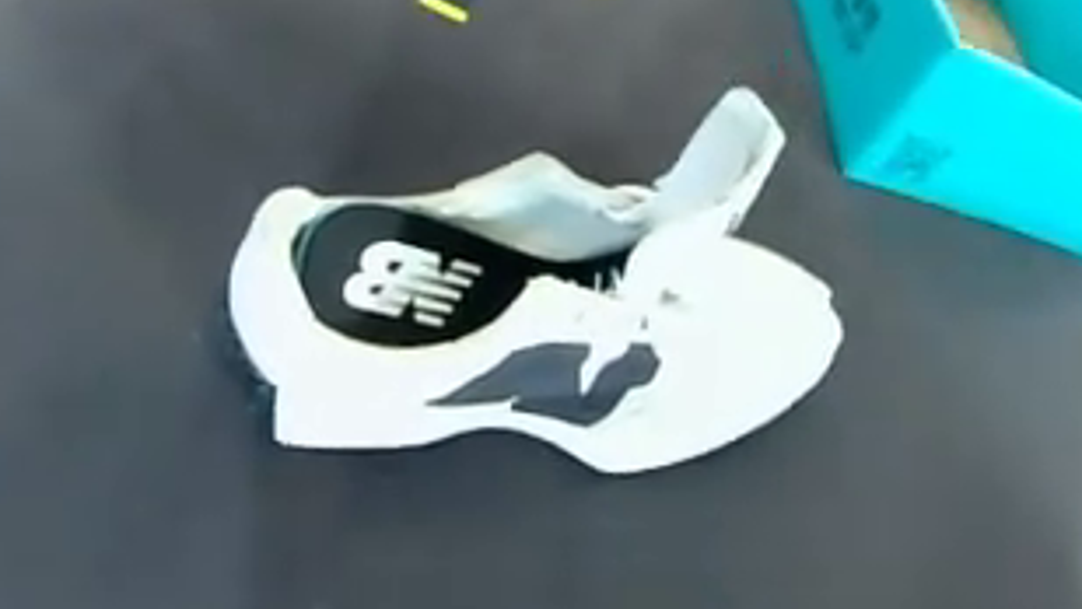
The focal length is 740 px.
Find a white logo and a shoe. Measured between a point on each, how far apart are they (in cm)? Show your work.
White logo: pixel (397, 281), depth ≈ 28.9 cm
Shoe: pixel (551, 306), depth ≈ 26.3 cm
Difference across the image ≈ 6.1 cm
Depth difference = 28.9 − 26.3 = 2.6 cm
Distance = √(difference across the image² + depth difference²) = √(6.1² + 2.6²) = 6.6 cm
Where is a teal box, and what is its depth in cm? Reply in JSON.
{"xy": [1066, 148], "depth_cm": 37.3}
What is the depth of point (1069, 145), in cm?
36.9
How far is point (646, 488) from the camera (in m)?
0.355
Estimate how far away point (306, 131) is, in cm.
40.7
